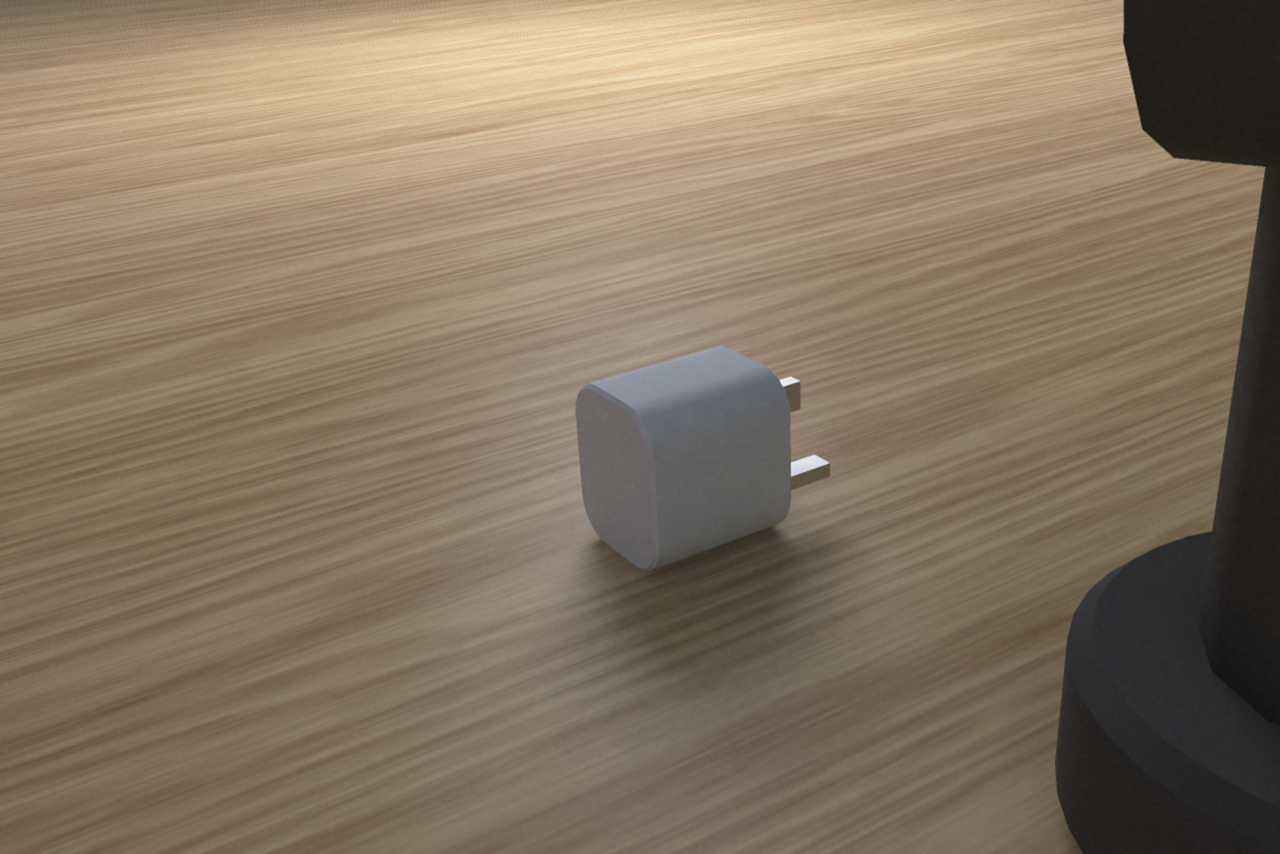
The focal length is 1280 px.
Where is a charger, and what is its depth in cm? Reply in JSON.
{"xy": [688, 455], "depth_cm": 30.0}
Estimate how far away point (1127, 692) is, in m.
0.205
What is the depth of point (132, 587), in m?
0.322
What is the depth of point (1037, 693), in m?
0.263
